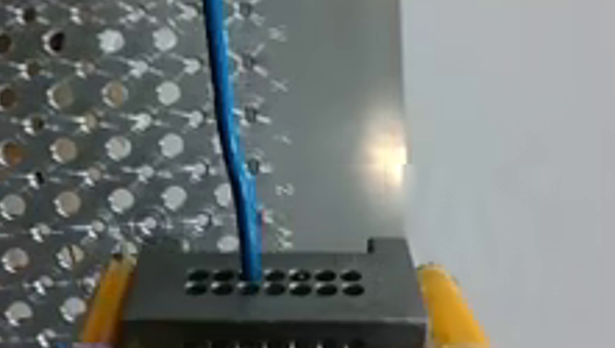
[INFO] which nearer point x=101, y=168 vs point x=591, y=171: point x=101, y=168
[INFO] camera-nearest of point x=1, y=215 and point x=541, y=90: point x=1, y=215
[INFO] nearer of point x=574, y=190 and point x=123, y=107: point x=123, y=107
[INFO] estimated depth of point x=307, y=196 (centimetres): 32.6
[INFO] straight-line distance point x=101, y=168 to point x=1, y=215 (centimetres): 4.0
